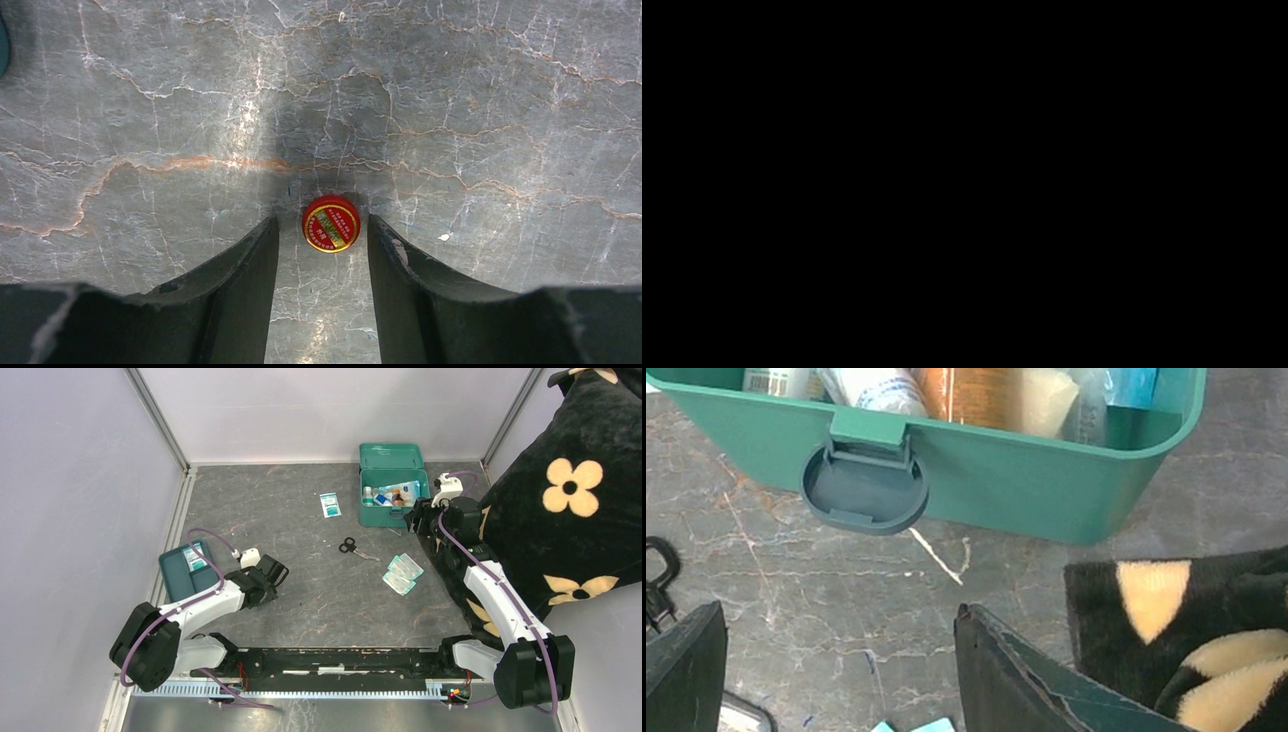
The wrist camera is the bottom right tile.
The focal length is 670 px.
(1) How far is the medicine kit near x=1015, y=485 from me, looking through this camera in centimetres?
Solution: 27.8
(2) Pixel x=749, y=455 — depth in centimetres?
Solution: 31.3
(3) Between pixel x=1044, y=717 and pixel x=862, y=382, which is nearer the lens?
Solution: pixel x=1044, y=717
(4) Pixel x=1023, y=436 or pixel x=744, y=714, which one's closer?
Solution: pixel x=1023, y=436
